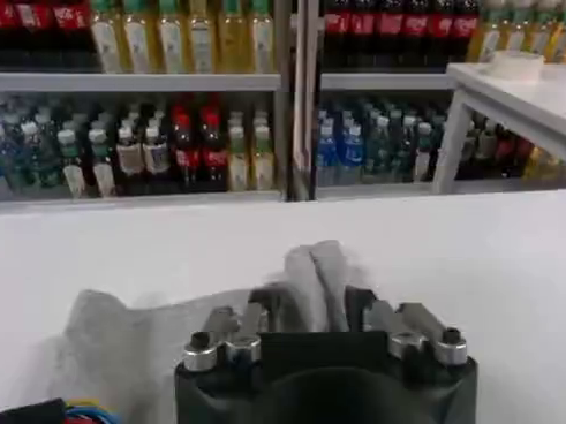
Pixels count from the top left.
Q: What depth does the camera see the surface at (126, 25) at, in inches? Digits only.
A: 33.7
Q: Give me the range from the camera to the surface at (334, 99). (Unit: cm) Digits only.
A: 108.5
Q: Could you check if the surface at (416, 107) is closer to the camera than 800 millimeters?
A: no
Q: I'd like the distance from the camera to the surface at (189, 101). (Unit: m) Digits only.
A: 1.018
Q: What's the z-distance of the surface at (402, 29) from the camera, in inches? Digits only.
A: 37.9
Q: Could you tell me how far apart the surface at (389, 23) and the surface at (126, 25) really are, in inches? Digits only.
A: 24.4
